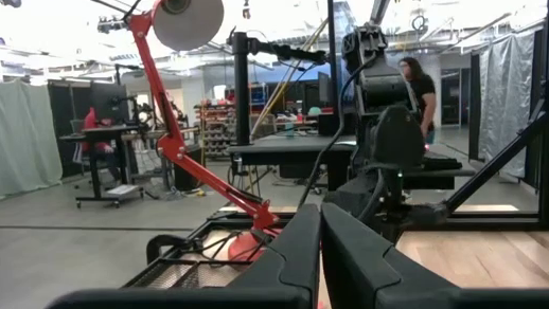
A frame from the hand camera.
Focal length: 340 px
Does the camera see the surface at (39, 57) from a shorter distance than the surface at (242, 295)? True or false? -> false
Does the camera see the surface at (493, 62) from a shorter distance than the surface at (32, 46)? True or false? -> true
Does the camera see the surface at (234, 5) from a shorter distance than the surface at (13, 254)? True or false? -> false
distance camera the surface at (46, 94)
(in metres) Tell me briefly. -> Somewhere near 4.18m.
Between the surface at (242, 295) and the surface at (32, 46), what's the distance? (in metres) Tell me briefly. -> Best guess: 5.38m.
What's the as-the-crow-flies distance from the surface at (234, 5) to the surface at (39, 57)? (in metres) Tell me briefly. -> About 2.58m apart.
